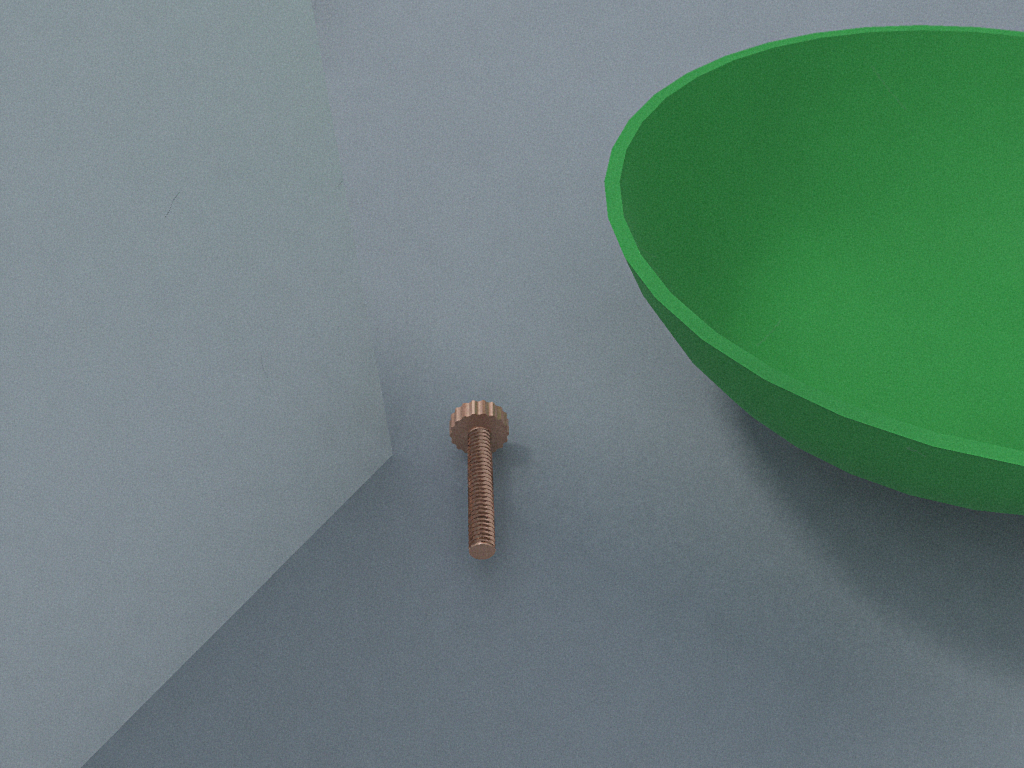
Operator: Tell me: the bolt at pixel 479,441 or the spot at pixel 714,174, which is nearer the camera? Reply in plain English.
Robot: The bolt at pixel 479,441 is the nearer one.
Operator: Tell me: the spot at pixel 992,516 or the spot at pixel 32,59, which is nearer the camera? Reply in plain English.
Robot: The spot at pixel 32,59 is the nearer one.
Operator: Tell me: the spot at pixel 870,437 or the spot at pixel 649,589, which is nearer the camera? Reply in plain English.
Robot: The spot at pixel 870,437 is the nearer one.
Operator: Tell me: the spot at pixel 872,17 or the spot at pixel 102,716, which is nearer the camera? Reply in plain English.
Robot: The spot at pixel 102,716 is the nearer one.
Operator: In the actual world, the bolt at pixel 479,441 is how far from the spot at pixel 872,17? Reply in plain English.
Robot: That's roughly 24.9 cm.
